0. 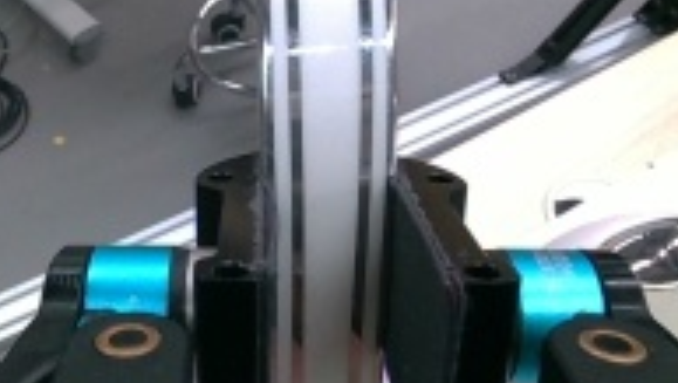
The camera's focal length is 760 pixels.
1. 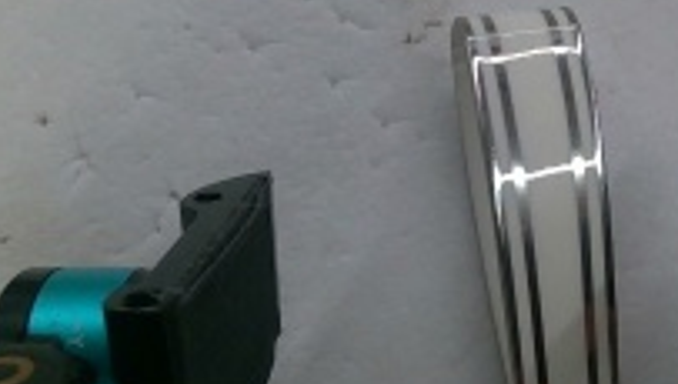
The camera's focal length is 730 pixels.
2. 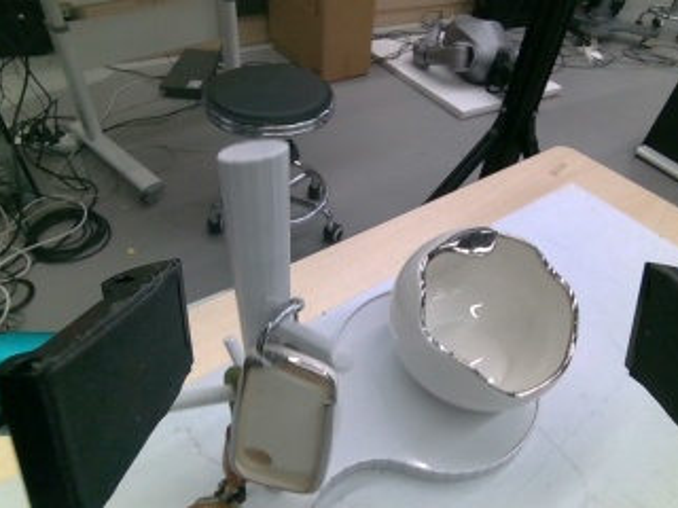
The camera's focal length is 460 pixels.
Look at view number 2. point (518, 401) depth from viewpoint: 293 mm
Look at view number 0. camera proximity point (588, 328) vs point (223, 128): point (588, 328)
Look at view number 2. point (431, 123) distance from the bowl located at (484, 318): 1782 mm
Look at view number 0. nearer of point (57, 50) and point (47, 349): point (47, 349)
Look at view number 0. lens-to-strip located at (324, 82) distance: 85 mm
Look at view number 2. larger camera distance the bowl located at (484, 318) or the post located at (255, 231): the bowl
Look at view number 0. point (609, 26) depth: 1503 mm
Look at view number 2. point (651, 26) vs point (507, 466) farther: point (651, 26)
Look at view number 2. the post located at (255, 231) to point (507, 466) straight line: 288 mm
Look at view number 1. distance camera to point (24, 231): 119 mm
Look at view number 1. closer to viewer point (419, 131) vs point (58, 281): point (58, 281)
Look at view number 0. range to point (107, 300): 82 mm
